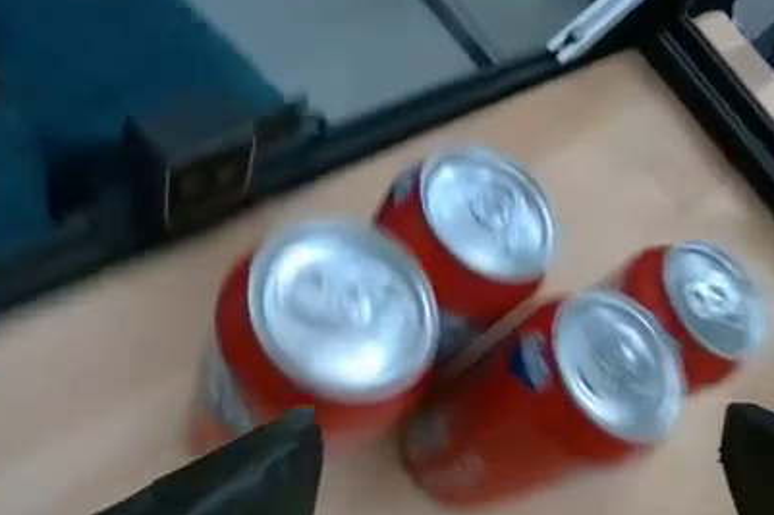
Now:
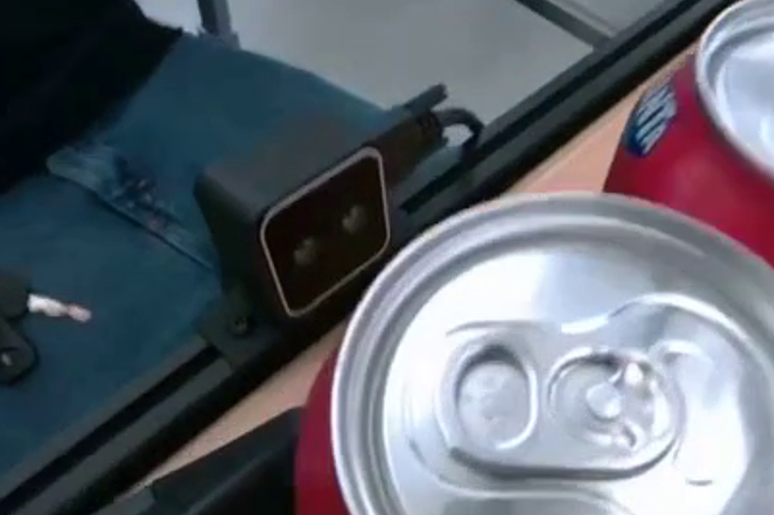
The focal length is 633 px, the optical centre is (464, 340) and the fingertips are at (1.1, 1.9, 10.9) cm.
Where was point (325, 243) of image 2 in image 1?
[204, 185]
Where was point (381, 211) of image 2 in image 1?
[246, 171]
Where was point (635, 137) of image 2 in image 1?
[389, 196]
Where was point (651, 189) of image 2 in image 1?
[393, 224]
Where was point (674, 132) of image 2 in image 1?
[407, 202]
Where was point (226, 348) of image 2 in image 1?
[113, 233]
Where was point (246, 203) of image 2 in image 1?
[163, 148]
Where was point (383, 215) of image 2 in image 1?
[246, 173]
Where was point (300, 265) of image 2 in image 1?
[184, 195]
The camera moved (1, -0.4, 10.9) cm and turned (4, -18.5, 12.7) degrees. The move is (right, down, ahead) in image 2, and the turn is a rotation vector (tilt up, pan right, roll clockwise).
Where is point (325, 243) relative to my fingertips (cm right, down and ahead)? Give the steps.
Match in image 1: (204, 185)
Lens distortion: small
Corrected for the turn = (204, 185) rotated by (-4, 18.5, -12.7) degrees = (402, 275)
Shift in x = 402 - 325 = 77 px
Pixels from centre = 402 - 464 = -62 px
Depth = (focal length * move right - pixels from centre * move ahead) / shift = (633 * 1 - (-62) * 10.9) / 77 = (633 - (-675.8)) / 77 = 1308.8 / 77 = 17.0 cm
Right of the camera = (x - centre x) * depth / focal length = (325 - 464) * 17.0 / 633 = -3.7 cm
Down from the camera = (y - centre y) * depth / focal length = (243 - 340) * 17.0 / 633 = -2.6 cm
Offset = (right, down, depth) - fingertips = (-3.7, -2.6, 17.0) - (1.1, 1.9, 10.9) = (-4.8, -4.5, 6.1) cm
Between the fingers? no
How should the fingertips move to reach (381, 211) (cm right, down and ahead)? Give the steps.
Match in image 1: (246, 171)
Lens distortion: small
Corrected for the turn = (246, 171) rotated by (-4, 18.5, -12.7) degrees = (434, 253)
Shift in x = 434 - 381 = 53 px
Pixels from centre = 434 - 464 = -30 px
Depth = (focal length * move right - pixels from centre * move ahead) / shift = (633 * 1 - (-30) * 10.9) / 53 = (633 - (-327)) / 53 = 960 / 53 = 18.1 cm
Right of the camera = (x - centre x) * depth / focal length = (381 - 464) * 18.1 / 633 = -2.4 cm
Down from the camera = (y - centre y) * depth / focal length = (211 - 340) * 18.1 / 633 = -3.7 cm
Offset = (right, down, depth) - fingertips = (-2.4, -3.7, 18.1) - (1.1, 1.9, 10.9) = (-3.5, -5.6, 7.2) cm
Between the fingers? no
